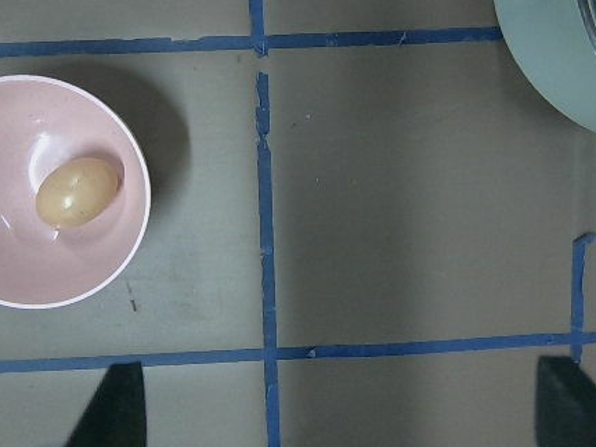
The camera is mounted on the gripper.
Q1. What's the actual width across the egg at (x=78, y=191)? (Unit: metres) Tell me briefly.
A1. Probably around 0.042 m.

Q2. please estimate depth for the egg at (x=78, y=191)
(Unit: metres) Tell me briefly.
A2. Close to 0.430 m.

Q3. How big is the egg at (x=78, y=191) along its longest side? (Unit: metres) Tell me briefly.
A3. About 0.063 m, I think.

